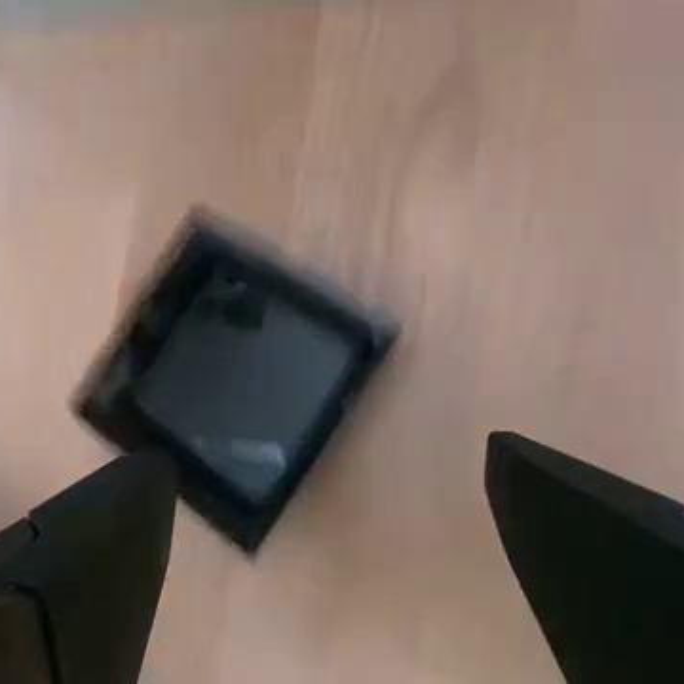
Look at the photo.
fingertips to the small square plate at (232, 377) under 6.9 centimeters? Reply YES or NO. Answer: YES
